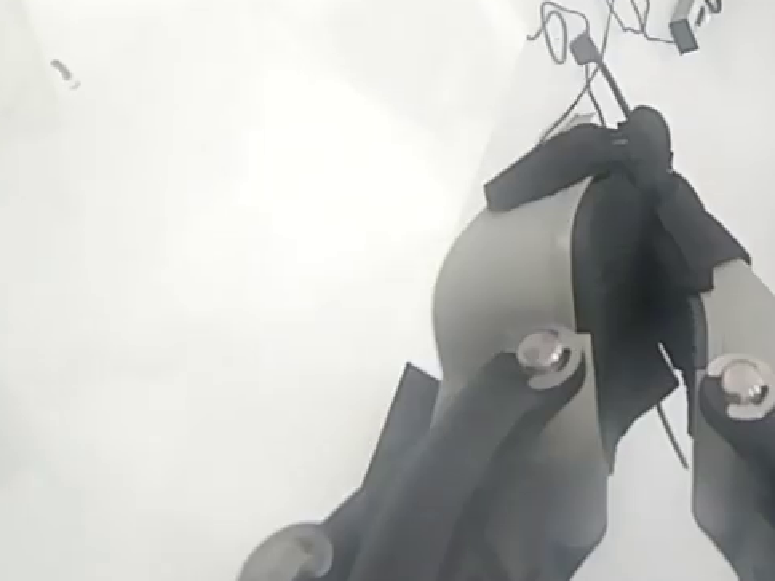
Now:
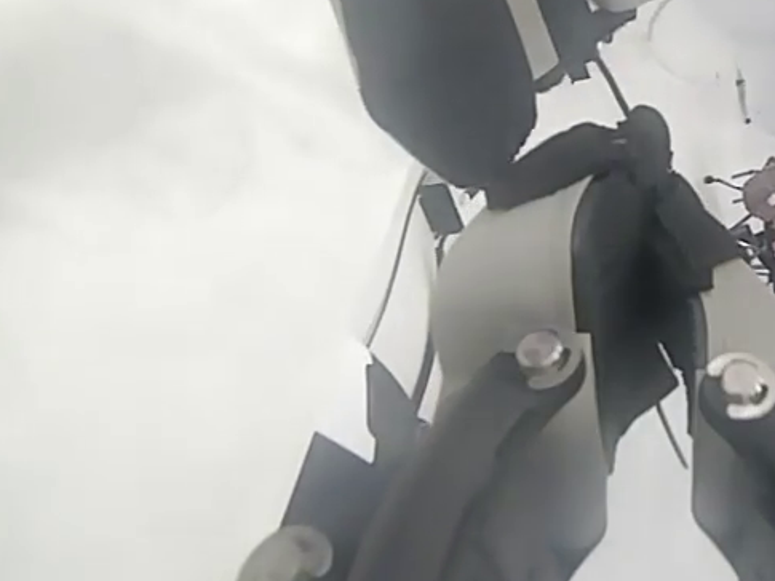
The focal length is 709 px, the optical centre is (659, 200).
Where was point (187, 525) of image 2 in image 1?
[290, 428]
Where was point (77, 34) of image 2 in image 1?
out of view
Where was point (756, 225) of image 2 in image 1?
out of view
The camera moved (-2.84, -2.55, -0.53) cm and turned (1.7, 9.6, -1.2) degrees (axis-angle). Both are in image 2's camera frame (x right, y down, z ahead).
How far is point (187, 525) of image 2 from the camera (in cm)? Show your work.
In image 1: (290, 428)
Lens distortion: small
With the camera's turn undone = (290, 428) rotated by (-1.7, -9.6, 1.2) degrees = (112, 469)
Parallax in x = 112 − 187 = -75 px
Pixels from centre = 112 − 659 = -547 px
Depth = (focal length × move right − pixels from centre × move ahead) / parallax = (709 × (-2.84) − (-547) × (-0.53)) / (-75) = (-2013.56 − 289.91) / (-75) = -2303.47 / (-75) = 30.7 cm
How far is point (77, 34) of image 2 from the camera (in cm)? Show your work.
In image 1: out of view, so can't triangulate
Depth ≈ 28.7 cm
